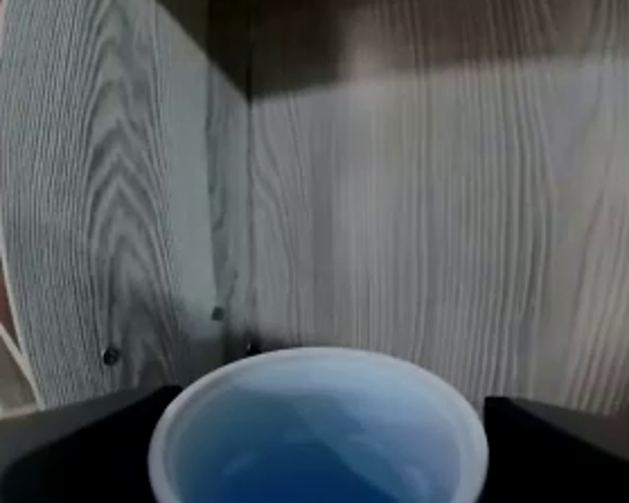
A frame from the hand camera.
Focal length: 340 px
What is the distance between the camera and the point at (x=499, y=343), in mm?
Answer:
144 mm.
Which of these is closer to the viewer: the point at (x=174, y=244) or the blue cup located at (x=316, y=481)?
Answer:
The blue cup located at (x=316, y=481).
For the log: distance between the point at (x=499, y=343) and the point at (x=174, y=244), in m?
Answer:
0.166 m.
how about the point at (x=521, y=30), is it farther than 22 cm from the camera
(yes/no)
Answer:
No.
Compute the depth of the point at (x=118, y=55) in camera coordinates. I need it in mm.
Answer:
128 mm.
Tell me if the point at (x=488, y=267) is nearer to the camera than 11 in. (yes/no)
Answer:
Yes.
